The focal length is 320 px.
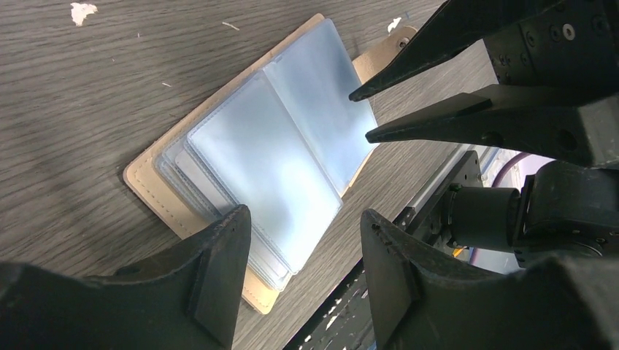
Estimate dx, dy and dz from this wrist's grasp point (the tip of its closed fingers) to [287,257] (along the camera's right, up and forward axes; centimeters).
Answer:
(-1.0, -2.7, 2.6)

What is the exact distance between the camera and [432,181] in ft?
1.057

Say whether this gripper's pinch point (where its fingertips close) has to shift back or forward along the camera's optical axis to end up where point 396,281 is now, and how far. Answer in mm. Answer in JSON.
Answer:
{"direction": "back", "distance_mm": 64}

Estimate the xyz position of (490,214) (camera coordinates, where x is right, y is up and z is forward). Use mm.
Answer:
(168, -34, 289)

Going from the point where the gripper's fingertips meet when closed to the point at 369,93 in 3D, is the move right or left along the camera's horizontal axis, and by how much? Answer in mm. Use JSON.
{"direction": "right", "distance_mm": 36}

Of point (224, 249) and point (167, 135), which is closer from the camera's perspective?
point (224, 249)

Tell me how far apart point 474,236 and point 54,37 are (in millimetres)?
331

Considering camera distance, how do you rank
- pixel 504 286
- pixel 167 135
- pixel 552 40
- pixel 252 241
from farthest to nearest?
pixel 252 241, pixel 167 135, pixel 552 40, pixel 504 286

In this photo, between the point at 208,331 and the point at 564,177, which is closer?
the point at 208,331

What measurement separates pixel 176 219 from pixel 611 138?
158 mm

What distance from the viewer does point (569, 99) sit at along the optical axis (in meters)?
0.102

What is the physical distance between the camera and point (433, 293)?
2.38 inches

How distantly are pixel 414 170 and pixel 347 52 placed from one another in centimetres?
14.0

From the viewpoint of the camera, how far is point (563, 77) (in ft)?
0.368

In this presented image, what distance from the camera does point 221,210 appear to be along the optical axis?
14.8cm

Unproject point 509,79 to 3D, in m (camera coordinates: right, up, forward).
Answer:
(0.100, 0.049, 0.156)

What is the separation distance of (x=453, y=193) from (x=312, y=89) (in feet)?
0.695

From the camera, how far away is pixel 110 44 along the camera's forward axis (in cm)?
12.4

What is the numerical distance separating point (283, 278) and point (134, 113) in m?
0.110

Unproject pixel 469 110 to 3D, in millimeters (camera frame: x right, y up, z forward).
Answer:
(72, 30, 140)

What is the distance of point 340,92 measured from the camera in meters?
0.202

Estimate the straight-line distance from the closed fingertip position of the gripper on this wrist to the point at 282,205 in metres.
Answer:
0.026

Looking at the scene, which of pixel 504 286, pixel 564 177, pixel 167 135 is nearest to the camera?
pixel 504 286

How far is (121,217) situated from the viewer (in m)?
0.127

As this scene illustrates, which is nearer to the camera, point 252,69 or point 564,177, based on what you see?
point 252,69

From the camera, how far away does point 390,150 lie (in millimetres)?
268

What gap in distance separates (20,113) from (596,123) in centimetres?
18.4
